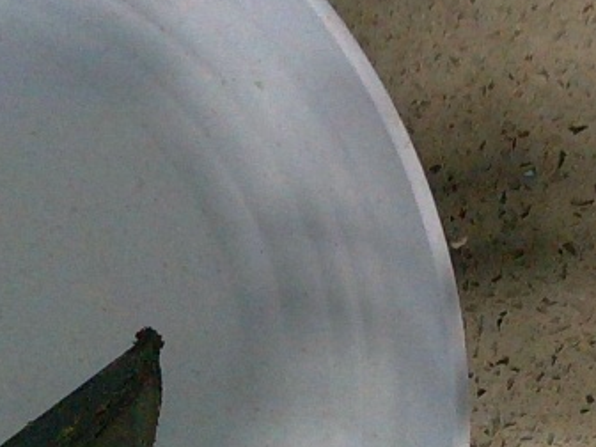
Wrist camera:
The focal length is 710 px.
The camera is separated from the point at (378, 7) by 139 millimetres.
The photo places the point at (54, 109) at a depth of 137 millimetres.
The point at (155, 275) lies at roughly 134 millimetres from the camera.
